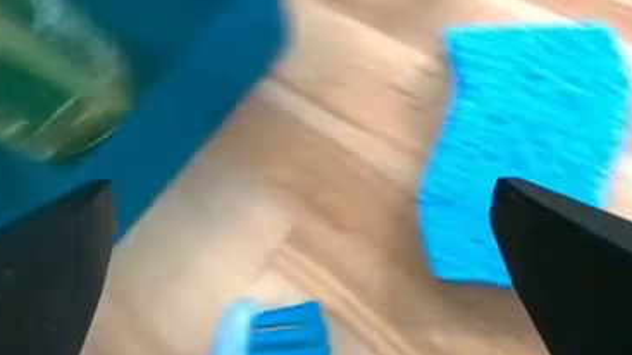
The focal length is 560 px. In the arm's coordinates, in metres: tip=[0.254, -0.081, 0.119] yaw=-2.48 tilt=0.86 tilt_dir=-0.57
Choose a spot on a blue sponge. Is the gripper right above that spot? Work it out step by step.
Blue sponge: at (526, 145)
Where the gripper would land: (406, 278)
Gap right in the image ≈ 0.051 m
Gap up in the image ≈ 0.045 m
Image right, in the arm's axes = (cos(yaw), sin(yaw)) = (cos(-2.48), sin(-2.48)) = (-0.789, -0.614)
Image up, in the arm's axes = (-sin(yaw), cos(yaw)) = (0.614, -0.789)
Move = gap right * image right + gap up * image up = 0.051 * (-0.789, -0.614) + 0.045 * (0.614, -0.789) = (-0.013, -0.067) m
New position = tip + move = (0.254, -0.081) + (-0.013, -0.067) = (0.241, -0.148) m
Length of the move = sqrt((-0.013)^2 + (-0.067)^2) = 0.068 m
Lined up (within 0.02 m)? 0.068 >= 0.02, so no
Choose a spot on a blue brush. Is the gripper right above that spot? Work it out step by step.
Blue brush: at (272, 354)
Where the gripper would land: (406, 278)
Gap right in the image ≈ -0.046 m
Gap up in the image ≈ -0.027 m
Image right, in the arm's axes = (cos(yaw), sin(yaw)) = (cos(-2.48), sin(-2.48)) = (-0.789, -0.614)
Image up, in the arm's axes = (-sin(yaw), cos(yaw)) = (0.614, -0.789)
Move = gap right * image right + gap up * image up = -0.046 * (-0.789, -0.614) + (-0.027) * (0.614, -0.789) = (0.020, 0.050) m
New position = tip + move = (0.254, -0.081) + (0.020, 0.050) = (0.274, -0.031) m
Length of the move = sqrt(0.020^2 + 0.050^2) = 0.054 m
Lined up (within 0.02 m)? 0.054 >= 0.02, so no
